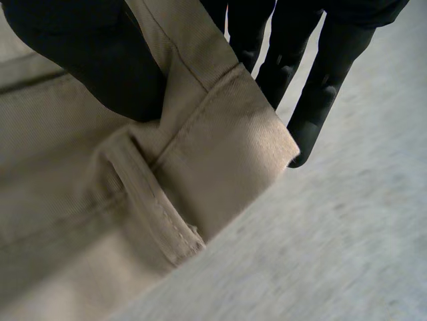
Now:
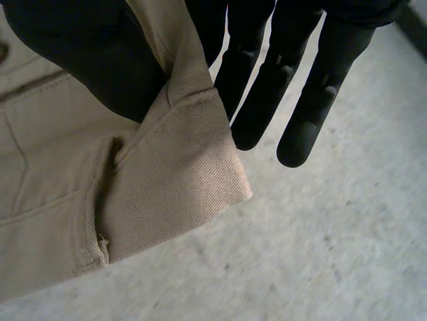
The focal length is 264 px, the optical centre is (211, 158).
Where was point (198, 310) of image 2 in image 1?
[212, 269]
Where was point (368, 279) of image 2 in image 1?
[379, 246]
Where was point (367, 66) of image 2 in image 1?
[391, 29]
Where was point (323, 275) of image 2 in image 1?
[333, 240]
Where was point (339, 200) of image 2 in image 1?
[353, 170]
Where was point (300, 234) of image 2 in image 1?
[312, 202]
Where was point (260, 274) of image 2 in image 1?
[271, 238]
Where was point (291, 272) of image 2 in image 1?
[302, 237]
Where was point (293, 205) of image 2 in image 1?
[306, 174]
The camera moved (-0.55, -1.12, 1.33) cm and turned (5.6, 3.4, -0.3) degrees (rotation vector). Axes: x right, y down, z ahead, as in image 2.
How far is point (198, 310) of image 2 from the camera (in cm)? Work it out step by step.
Match in image 1: (212, 269)
Lens distortion: small
Corrected for the turn = (212, 269) rotated by (-5.6, -3.4, 0.3) degrees = (195, 301)
Disparity in y = 301 - 310 = -9 px, too small to triangulate
Depth by eye: about 48.5 cm
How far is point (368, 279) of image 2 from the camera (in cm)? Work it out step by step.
Match in image 1: (379, 246)
Lens distortion: small
Corrected for the turn = (379, 246) rotated by (-5.6, -3.4, 0.3) degrees = (363, 273)
Disparity in y = 273 - 279 = -6 px, too small to triangulate
Depth by eye: about 62.8 cm
